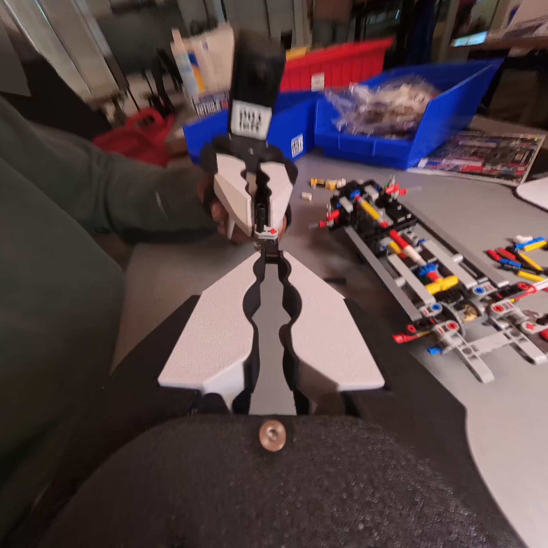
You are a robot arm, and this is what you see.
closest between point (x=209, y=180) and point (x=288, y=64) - Point (x=209, y=180)
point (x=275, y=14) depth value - 4.779m
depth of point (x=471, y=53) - 1.562m
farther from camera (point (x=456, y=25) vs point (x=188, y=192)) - Point (x=456, y=25)
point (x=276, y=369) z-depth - 0.201m
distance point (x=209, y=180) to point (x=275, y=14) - 6.984m
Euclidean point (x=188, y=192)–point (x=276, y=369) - 0.260m
